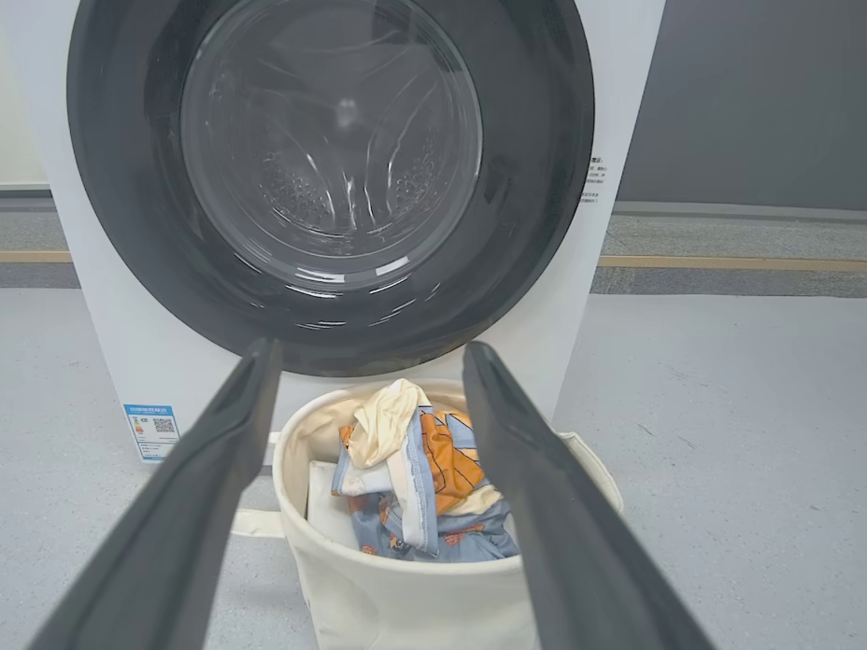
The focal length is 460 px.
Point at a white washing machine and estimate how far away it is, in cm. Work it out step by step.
Pixel: (328, 139)
Edges: (61, 219), (607, 219)
Apparent size = 607 - 61 = 546 px
Real size ≈ 63.2 cm
Distance = focal length × real size / apparent size = 460 × 63.2 / 546 = 53.2 cm
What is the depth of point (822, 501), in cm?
74.9
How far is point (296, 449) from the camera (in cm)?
56.7
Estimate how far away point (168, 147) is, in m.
0.49
